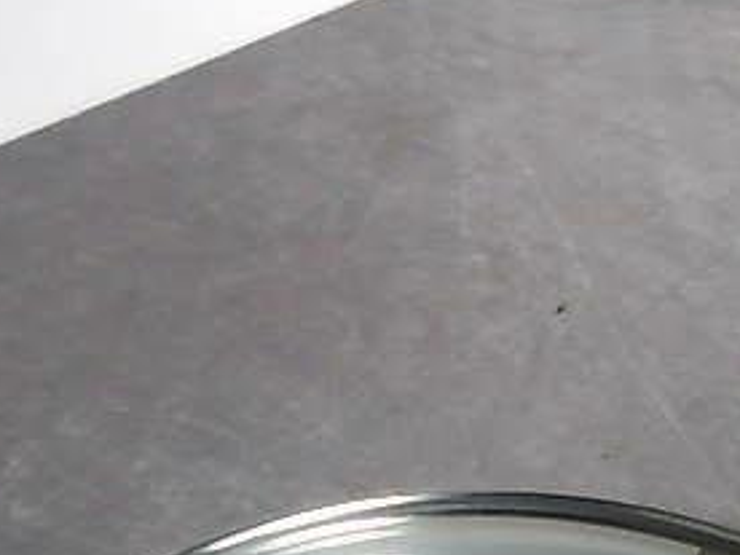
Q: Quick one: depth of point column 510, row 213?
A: About 553 millimetres.
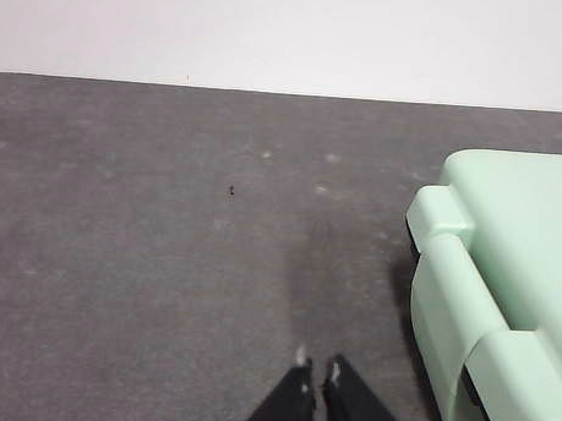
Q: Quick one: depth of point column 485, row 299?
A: About 229 millimetres.
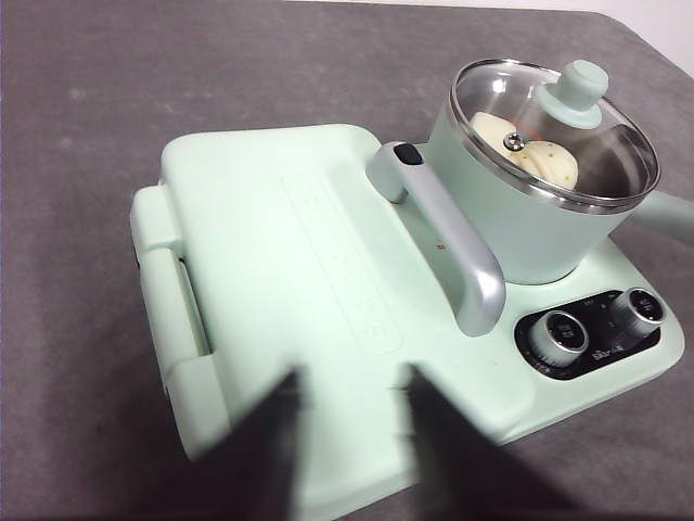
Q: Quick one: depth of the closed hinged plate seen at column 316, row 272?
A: About 291 millimetres.
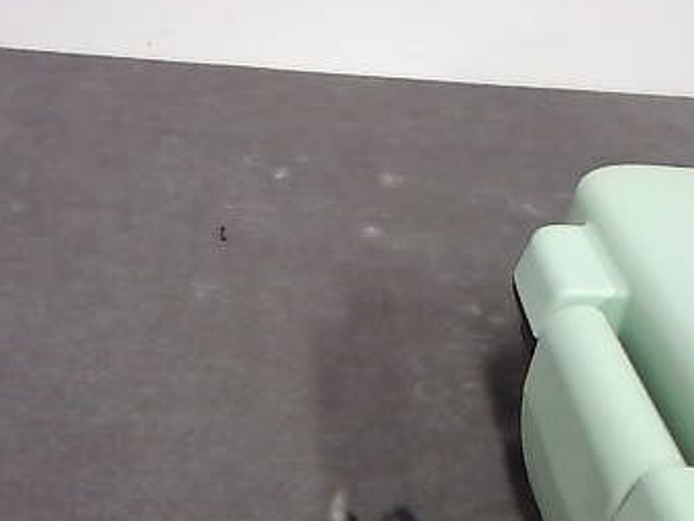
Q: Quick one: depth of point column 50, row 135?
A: About 555 millimetres.
